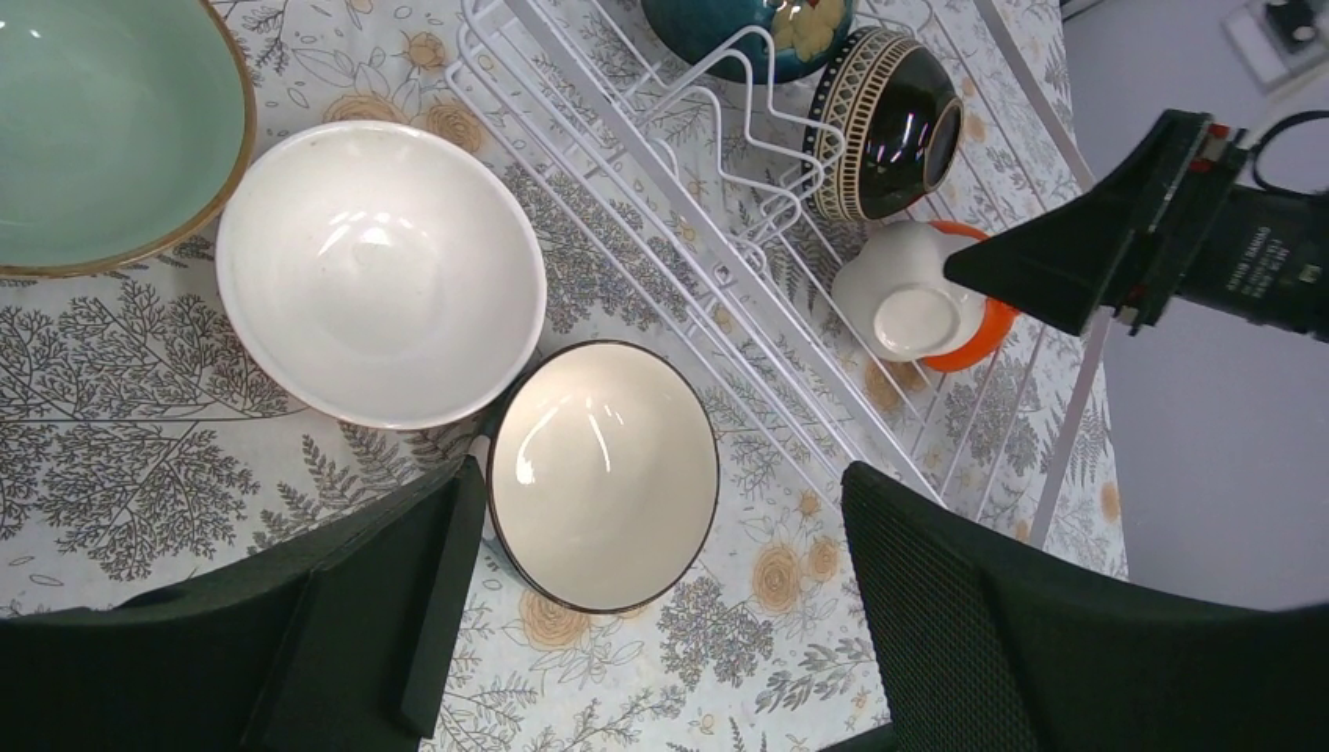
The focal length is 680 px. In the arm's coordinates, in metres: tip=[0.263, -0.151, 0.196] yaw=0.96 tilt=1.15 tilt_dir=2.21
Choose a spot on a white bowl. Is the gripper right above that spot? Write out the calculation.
White bowl: at (376, 274)
Going straight down, the gripper lands at: (420, 483)
Offset right in the image ≈ -0.028 m
Offset up in the image ≈ 0.088 m
Image right, in the arm's axes = (cos(yaw), sin(yaw)) = (cos(0.96), sin(0.96)) = (0.574, 0.819)
Image up, in the arm's axes = (-sin(yaw), cos(yaw)) = (-0.819, 0.574)
Move = offset right · image right + offset up · image up = -0.028 · (0.574, 0.819) + 0.088 · (-0.819, 0.574) = (-0.088, 0.028) m
New position = tip + move = (0.263, -0.151) + (-0.088, 0.028) = (0.175, -0.123) m
Length of the move = √((-0.088)² + 0.028²) = 0.092 m
Lined up (within 0.02 m)? 0.092 ≥ 0.02, so no
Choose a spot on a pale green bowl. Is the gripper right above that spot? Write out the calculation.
Pale green bowl: at (94, 126)
Going straight down, the gripper lands at: (420, 483)
Offset right in the image ≈ -0.127 m
Offset up in the image ≈ 0.128 m
Image right, in the arm's axes = (cos(yaw), sin(yaw)) = (cos(0.96), sin(0.96)) = (0.574, 0.819)
Image up, in the arm's axes = (-sin(yaw), cos(yaw)) = (-0.819, 0.574)
Move = offset right · image right + offset up · image up = -0.127 · (0.574, 0.819) + 0.128 · (-0.819, 0.574) = (-0.178, -0.031) m
New position = tip + move = (0.263, -0.151) + (-0.178, -0.031) = (0.085, -0.182) m
Length of the move = √((-0.178)² + (-0.031)²) = 0.181 m
Lined up (within 0.02 m)? 0.181 ≥ 0.02, so no
